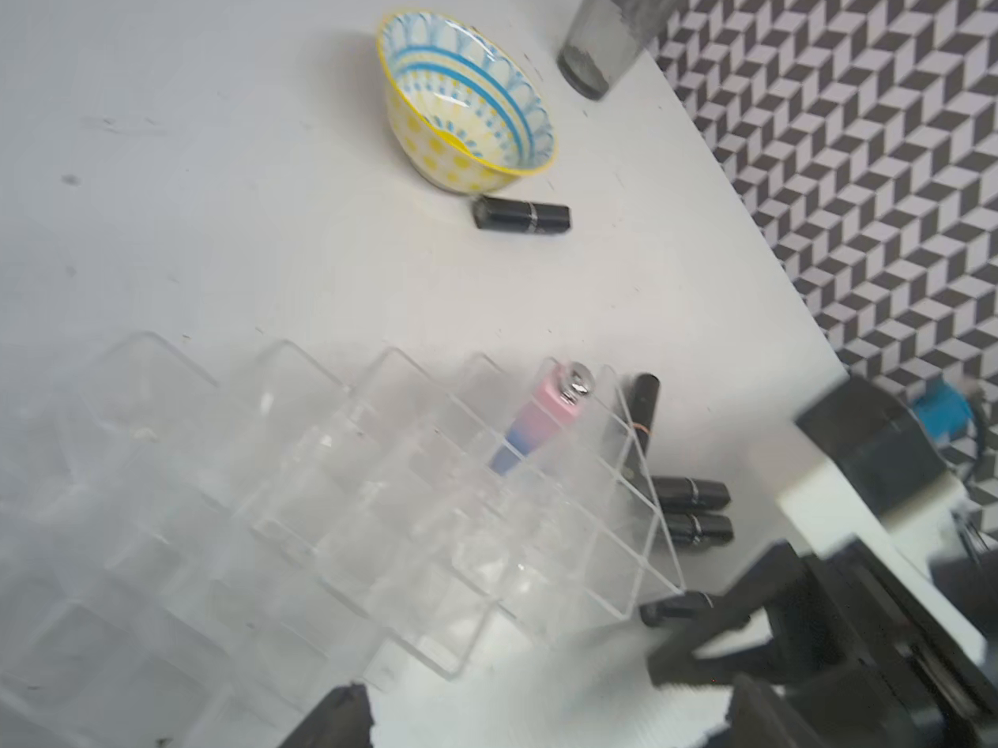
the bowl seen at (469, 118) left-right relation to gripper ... Left
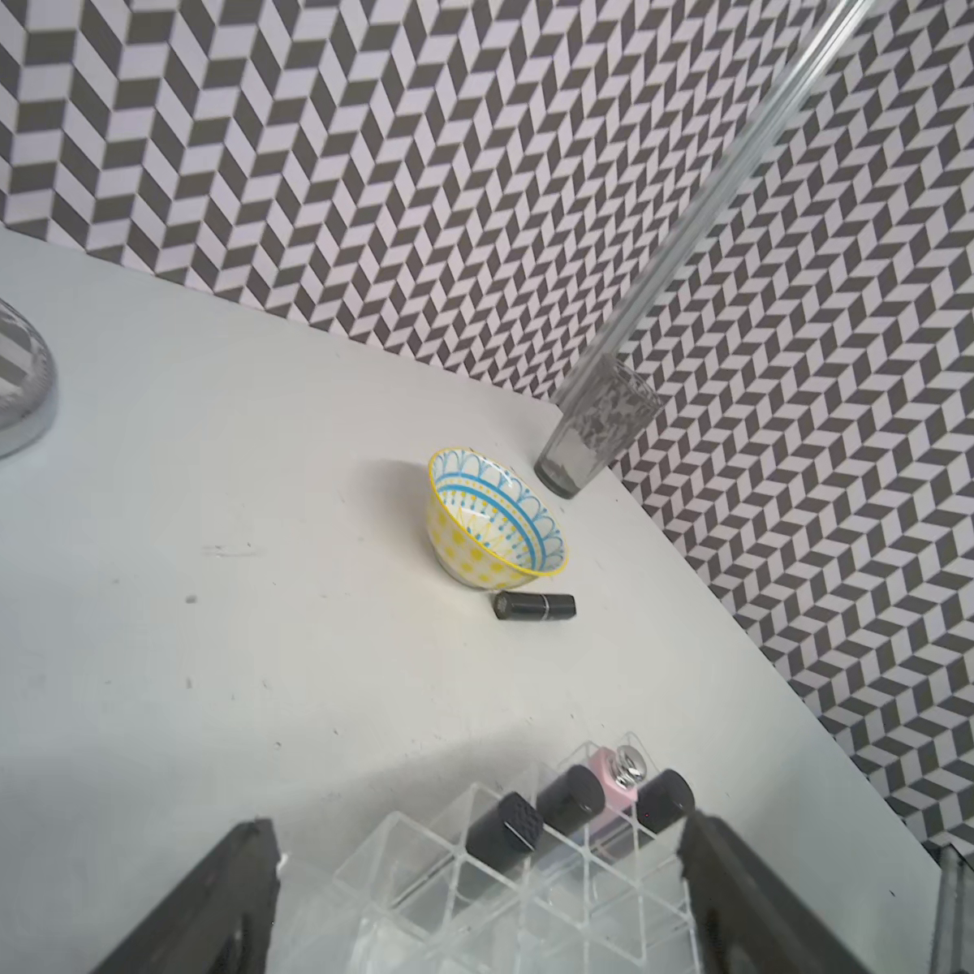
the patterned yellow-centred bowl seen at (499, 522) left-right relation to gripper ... Right
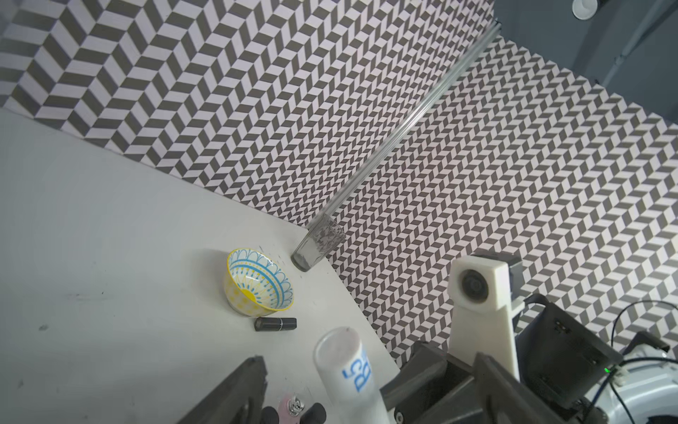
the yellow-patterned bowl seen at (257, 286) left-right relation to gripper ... Left
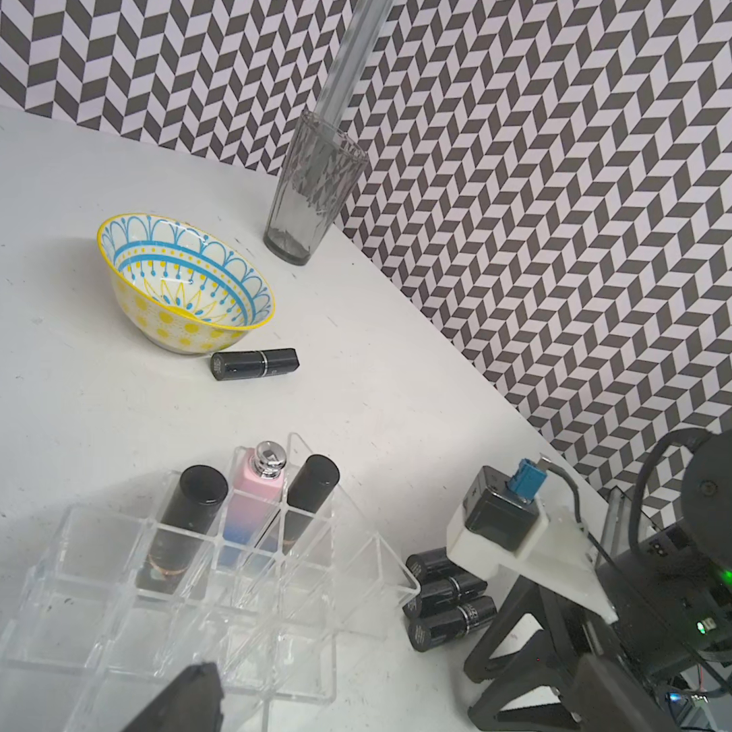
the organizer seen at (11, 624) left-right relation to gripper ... Left
